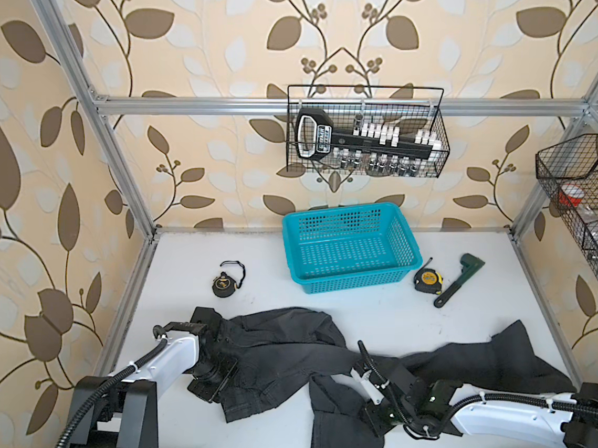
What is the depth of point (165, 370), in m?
0.56
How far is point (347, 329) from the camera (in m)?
1.02
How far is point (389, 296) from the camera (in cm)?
107.2
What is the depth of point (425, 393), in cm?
68.6
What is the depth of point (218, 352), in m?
0.84
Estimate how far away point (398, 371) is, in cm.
68.3
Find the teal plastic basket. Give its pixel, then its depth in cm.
(351, 247), 119.2 cm
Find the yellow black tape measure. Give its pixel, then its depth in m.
(428, 280), 1.069 m
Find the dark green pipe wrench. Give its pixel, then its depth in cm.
(471, 264), 112.5 cm
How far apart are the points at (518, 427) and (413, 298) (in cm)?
58.2
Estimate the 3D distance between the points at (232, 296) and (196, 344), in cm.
43.5
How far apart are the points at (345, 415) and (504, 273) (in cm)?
63.7
